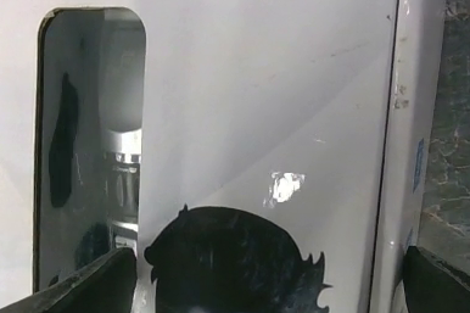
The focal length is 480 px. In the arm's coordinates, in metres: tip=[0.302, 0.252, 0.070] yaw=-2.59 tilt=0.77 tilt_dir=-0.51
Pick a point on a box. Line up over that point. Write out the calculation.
Box: at (208, 106)
Going straight down, the gripper lands at: (269, 260)
Offset right in the picture ≈ -0.015 m
Offset up in the picture ≈ 0.047 m
Picture right, in the arm's axes = (cos(yaw), sin(yaw)) = (cos(-2.59), sin(-2.59)) = (-0.852, -0.524)
Picture up, in the arm's axes = (-sin(yaw), cos(yaw)) = (0.524, -0.852)
Move = offset right * picture right + offset up * picture up = -0.015 * (-0.852, -0.524) + 0.047 * (0.524, -0.852) = (0.037, -0.032) m
Target = tip + move = (0.302, 0.252) + (0.037, -0.032) = (0.339, 0.220) m
Distance to move = sqrt(0.037^2 + (-0.032)^2) = 0.049 m
Lined up before moving (within 0.02 m)? 0.049 >= 0.02, so no
